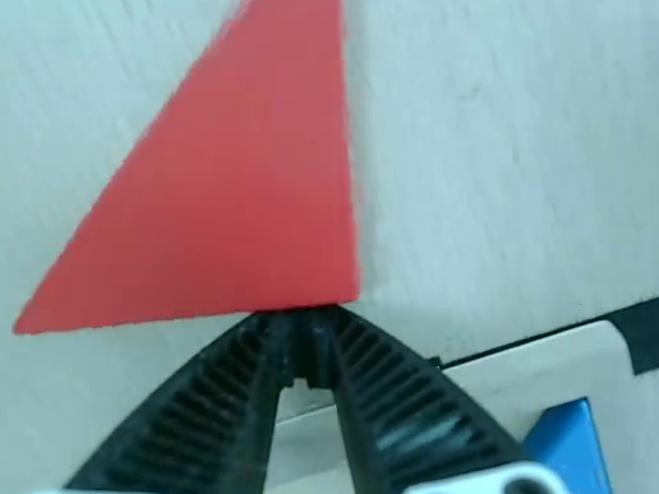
how far is it the surface at <222, 338> to the surface at <637, 160> Answer: The Euclidean distance from the surface at <222, 338> to the surface at <637, 160> measures 8.5 centimetres.
What's the z-distance of the surface at <294, 162> from the camera? Answer: The picture puts the surface at <294, 162> at a depth of 10.4 centimetres.
how far away is the surface at <247, 158> from the camera in this shot Answer: From where the picture was taken, the surface at <247, 158> is about 10.3 centimetres away.
how far is the surface at <640, 290> from the surface at <294, 162> in real life Answer: The actual distance between the surface at <294, 162> and the surface at <640, 290> is close to 7.7 centimetres.
Which is the more faraway one, the surface at <640, 290> or the surface at <299, 86>? Answer: Out of the surface at <640, 290> and the surface at <299, 86>, the one further from the camera is the surface at <640, 290>.
From the viewpoint of this shot, is the surface at <630, 386> under 5.2 centimetres away? (Y/N) Answer: N
Where along the depth axis is the surface at <222, 338>, counting from the camera? Answer: In this image, the depth of the surface at <222, 338> is roughly 10.8 centimetres.
How far into the scene is the surface at <637, 160>, counting from the camera? Answer: From where the picture was taken, the surface at <637, 160> is about 10.8 centimetres away.
